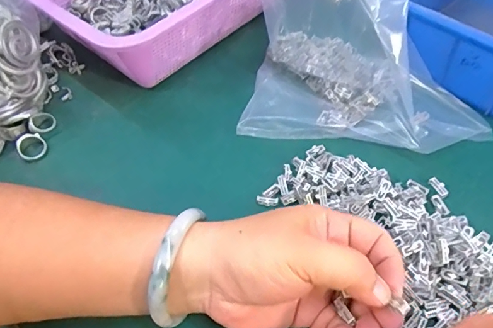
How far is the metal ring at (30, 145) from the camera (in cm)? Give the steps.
Edge pixels: (15, 147), (48, 147)
True span ≈ 2.8 cm
Span in the image = 48 − 15 = 33 px
Focal length ≈ 420 px
Distance from the camera = focal length × true span / span in the image = 420 × 2.8 / 33 = 35.6 cm
